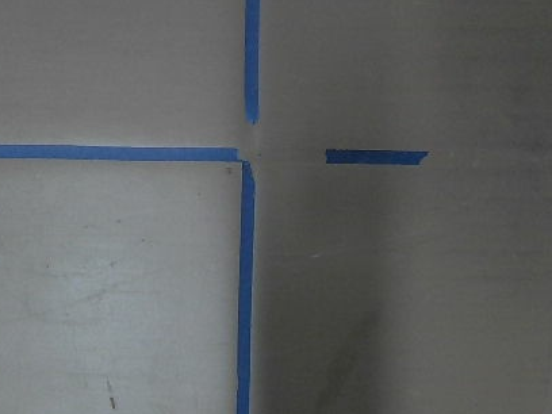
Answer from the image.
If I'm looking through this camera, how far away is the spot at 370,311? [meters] Depth: 0.480 m.
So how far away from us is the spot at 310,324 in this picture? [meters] About 0.478 m from the camera.
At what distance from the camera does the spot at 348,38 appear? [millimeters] Estimated at 457 mm.
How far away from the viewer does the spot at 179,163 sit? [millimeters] The depth is 459 mm.
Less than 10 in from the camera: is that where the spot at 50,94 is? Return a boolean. false
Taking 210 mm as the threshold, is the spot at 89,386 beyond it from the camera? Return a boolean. true
